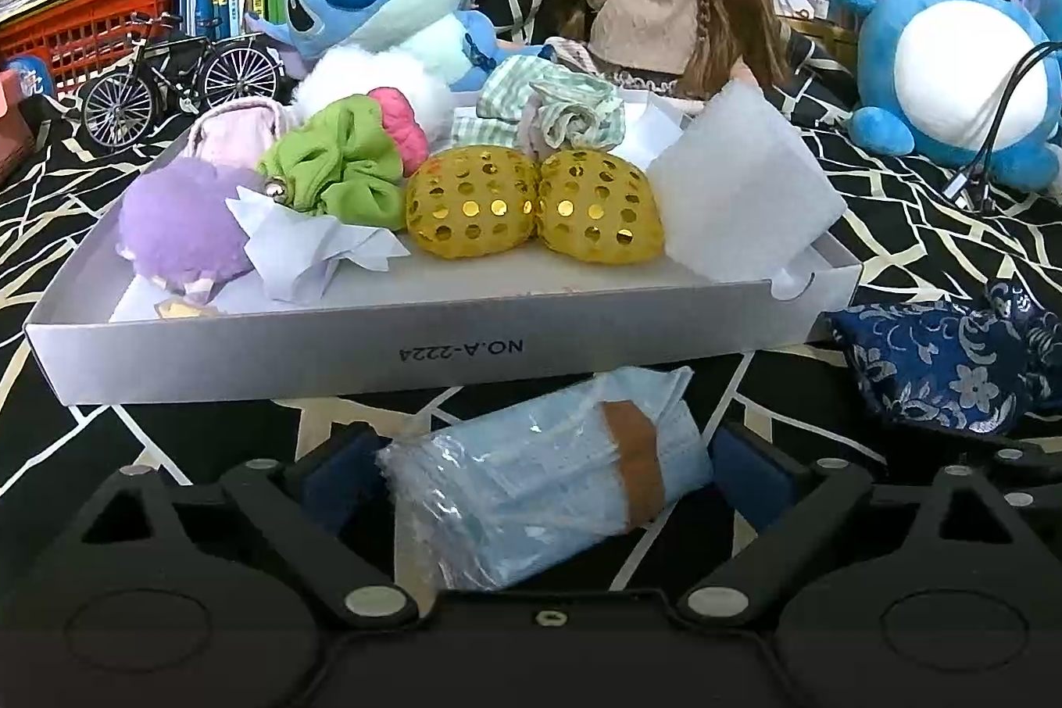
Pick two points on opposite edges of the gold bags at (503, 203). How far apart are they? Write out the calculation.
Real size ≈ 10.1 cm
Endpoints: (406, 200), (657, 208)
Size in the image = sqrt((657 - 406)^2 + (208 - 200)^2) = 251 px
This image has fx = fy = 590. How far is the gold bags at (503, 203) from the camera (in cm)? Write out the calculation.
Distance = focal length * real size / size in the image = 590 * 10.1 / 251 = 23.7 cm
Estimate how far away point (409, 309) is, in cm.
16.2
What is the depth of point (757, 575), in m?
0.062
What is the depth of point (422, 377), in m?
0.178
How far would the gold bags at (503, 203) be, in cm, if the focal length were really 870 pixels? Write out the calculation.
Distance = focal length * real size / size in the image = 870 * 10.1 / 251 = 35.0 cm
